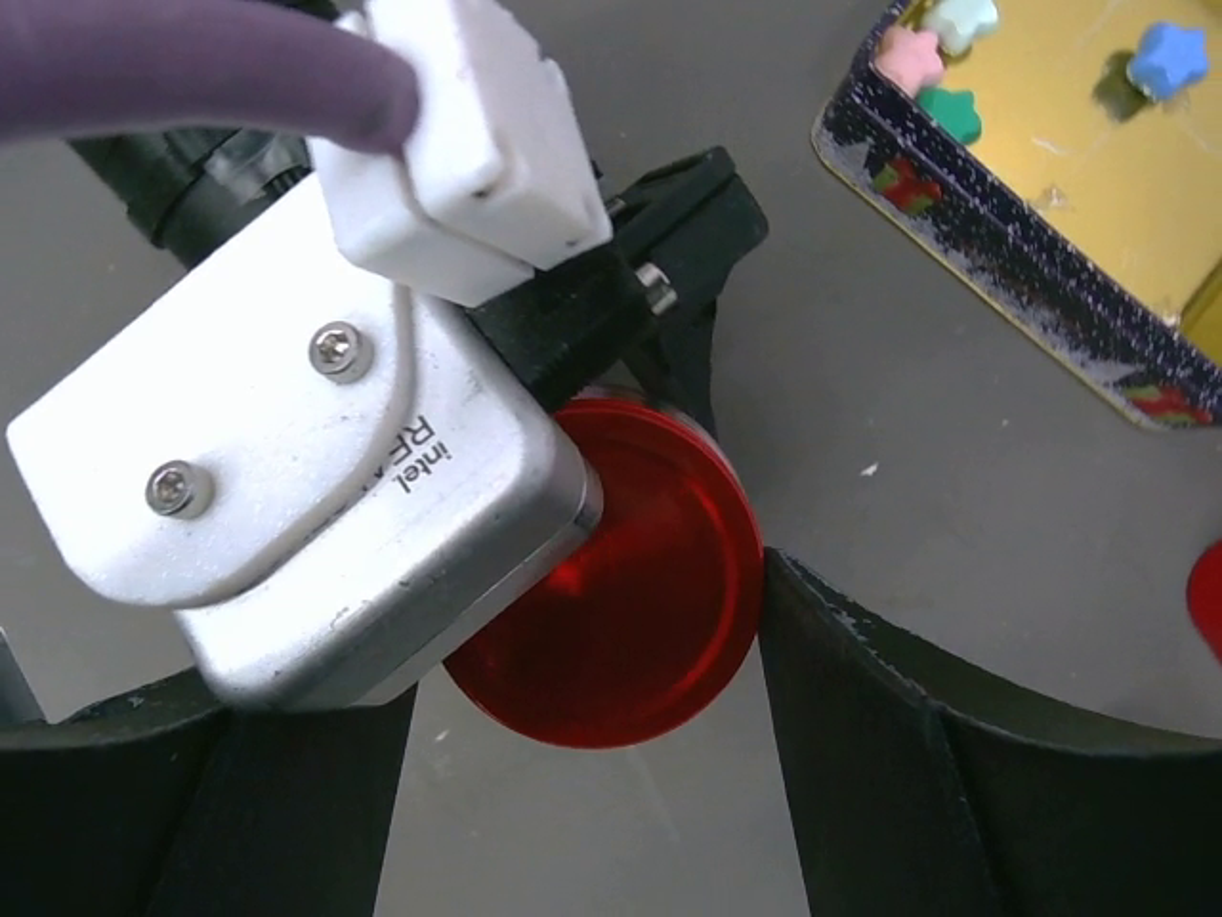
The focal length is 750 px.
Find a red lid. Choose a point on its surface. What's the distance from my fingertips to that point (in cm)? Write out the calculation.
Where the fingertips would meet: pixel (592, 566), depth ≈ 14.9 cm
Red lid: pixel (634, 635), depth ≈ 13.6 cm
Ahead = object depth − fingertip depth = 13.6 − 14.9 = -1.3 cm
Right of the fingertips ≈ 0.8 cm
Down from the fingertips ≈ 1.1 cm
Distance = √(ahead² + right² + down²) = √((-1.3)² + 0.8² + 1.1²) = 1.9 cm
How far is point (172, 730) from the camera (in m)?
0.066
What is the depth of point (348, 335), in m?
0.071
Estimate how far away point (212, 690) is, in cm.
7.6
